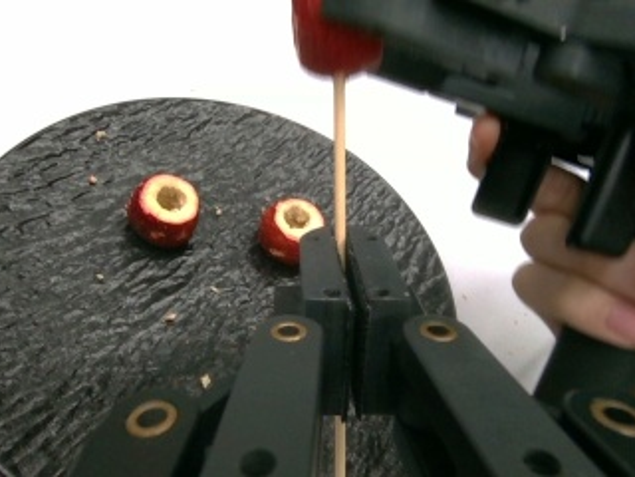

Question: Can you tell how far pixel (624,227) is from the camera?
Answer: Roughly 4.8 inches.

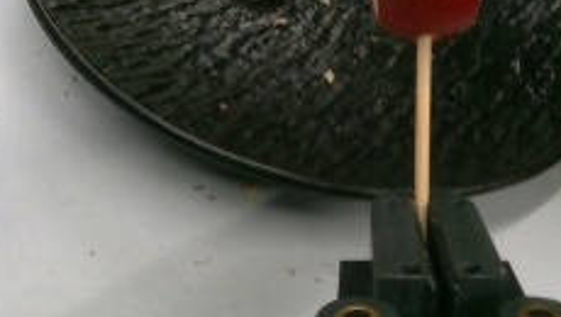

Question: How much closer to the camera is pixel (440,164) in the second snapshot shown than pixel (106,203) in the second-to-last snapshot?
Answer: 1.4 inches.

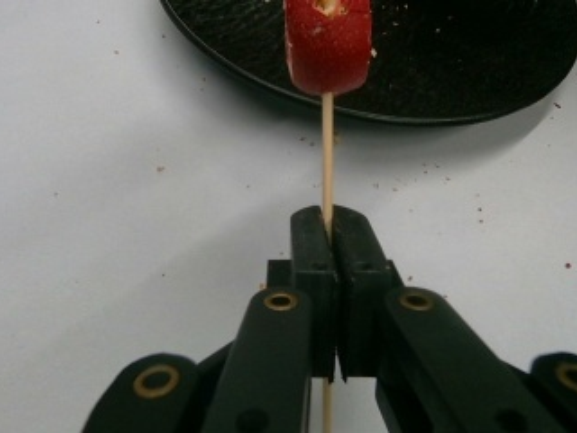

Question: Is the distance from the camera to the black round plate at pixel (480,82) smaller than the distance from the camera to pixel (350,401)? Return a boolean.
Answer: False

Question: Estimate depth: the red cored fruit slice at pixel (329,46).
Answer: Roughly 3.3 inches.

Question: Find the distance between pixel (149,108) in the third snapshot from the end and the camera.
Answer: Roughly 8.6 inches.

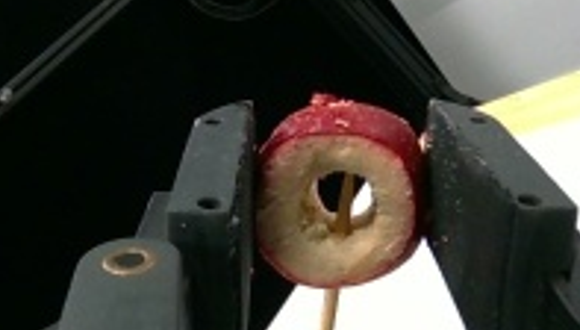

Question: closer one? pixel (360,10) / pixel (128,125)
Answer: Pixel (128,125).

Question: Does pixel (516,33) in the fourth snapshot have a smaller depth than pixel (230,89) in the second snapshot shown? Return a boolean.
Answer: False

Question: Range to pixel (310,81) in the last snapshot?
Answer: Roughly 63.3 inches.

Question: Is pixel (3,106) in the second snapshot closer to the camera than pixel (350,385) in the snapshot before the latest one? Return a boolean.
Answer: False

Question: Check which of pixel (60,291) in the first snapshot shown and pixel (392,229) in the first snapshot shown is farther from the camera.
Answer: Pixel (392,229) in the first snapshot shown.

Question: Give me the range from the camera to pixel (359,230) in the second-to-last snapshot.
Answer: Roughly 3.6 inches.

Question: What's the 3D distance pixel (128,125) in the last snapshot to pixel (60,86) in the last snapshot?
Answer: Roughly 6.2 inches.

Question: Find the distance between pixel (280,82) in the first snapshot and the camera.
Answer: Roughly 12.5 inches.

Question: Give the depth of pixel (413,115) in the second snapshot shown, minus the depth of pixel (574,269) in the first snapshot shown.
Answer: 0.9 inches.

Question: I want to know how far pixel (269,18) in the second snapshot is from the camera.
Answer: Roughly 7.4 inches.

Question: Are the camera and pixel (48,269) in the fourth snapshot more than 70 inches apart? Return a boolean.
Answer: False

